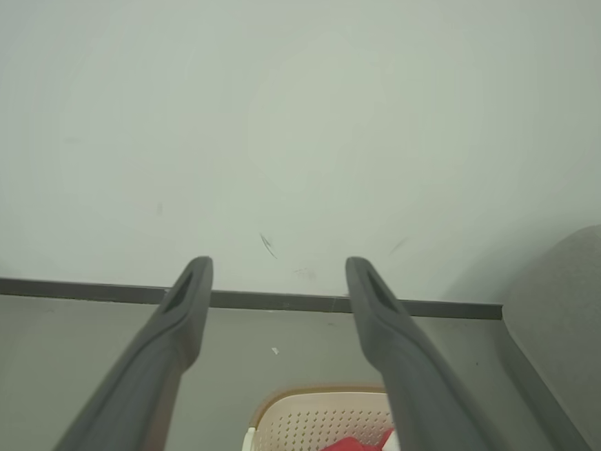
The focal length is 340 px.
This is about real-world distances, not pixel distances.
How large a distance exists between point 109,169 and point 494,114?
0.63 metres

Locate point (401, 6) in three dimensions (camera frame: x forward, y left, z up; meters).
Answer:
(0.439, -0.135, 0.291)

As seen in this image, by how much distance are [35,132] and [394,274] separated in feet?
2.26

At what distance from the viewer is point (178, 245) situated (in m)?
0.63

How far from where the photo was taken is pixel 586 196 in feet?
2.03

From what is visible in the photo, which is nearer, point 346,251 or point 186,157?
point 186,157

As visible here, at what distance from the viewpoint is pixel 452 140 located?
0.55 metres

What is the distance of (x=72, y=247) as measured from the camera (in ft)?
2.04

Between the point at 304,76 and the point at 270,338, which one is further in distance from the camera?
the point at 270,338

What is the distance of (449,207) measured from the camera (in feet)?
2.03

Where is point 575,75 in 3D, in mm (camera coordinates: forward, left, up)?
(494, -410, 224)

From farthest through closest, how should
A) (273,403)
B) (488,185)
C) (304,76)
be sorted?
(488,185)
(304,76)
(273,403)

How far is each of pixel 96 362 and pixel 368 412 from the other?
0.45m

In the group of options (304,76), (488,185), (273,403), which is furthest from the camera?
(488,185)

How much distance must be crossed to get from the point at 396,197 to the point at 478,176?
0.468ft

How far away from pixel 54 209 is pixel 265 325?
450 millimetres

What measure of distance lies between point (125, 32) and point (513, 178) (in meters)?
0.66

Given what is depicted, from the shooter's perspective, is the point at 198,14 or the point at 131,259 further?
the point at 131,259

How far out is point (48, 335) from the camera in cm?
58.3

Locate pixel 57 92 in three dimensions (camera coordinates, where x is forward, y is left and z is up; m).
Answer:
(0.475, 0.363, 0.199)

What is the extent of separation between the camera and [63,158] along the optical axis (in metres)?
0.53

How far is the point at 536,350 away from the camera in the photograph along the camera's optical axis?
53.5 centimetres

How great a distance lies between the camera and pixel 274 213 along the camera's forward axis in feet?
1.99
